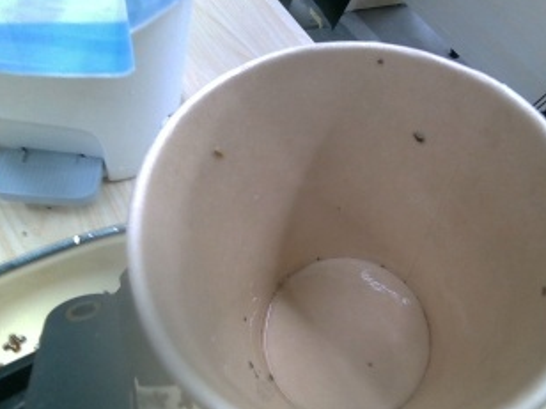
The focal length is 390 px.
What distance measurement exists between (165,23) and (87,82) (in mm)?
56

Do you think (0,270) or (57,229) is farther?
(57,229)

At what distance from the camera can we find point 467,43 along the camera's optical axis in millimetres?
1408

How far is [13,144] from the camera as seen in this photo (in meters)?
0.28

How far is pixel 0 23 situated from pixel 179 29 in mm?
124

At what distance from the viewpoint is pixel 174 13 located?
0.770 ft

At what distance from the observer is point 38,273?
160 millimetres

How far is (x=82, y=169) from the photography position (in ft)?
0.96

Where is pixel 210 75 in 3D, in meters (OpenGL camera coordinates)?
(-0.067, 0.139, -0.420)

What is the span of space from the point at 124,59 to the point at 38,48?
0.03 meters

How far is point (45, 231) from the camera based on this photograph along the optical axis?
0.29 m

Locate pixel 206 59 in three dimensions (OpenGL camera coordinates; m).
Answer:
(-0.073, 0.161, -0.433)

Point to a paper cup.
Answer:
(369, 234)

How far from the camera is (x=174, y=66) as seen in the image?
0.28 m

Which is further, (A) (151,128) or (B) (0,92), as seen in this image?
(A) (151,128)

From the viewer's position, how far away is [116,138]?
278 millimetres

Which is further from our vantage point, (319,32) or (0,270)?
(319,32)

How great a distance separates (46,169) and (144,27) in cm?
13.5
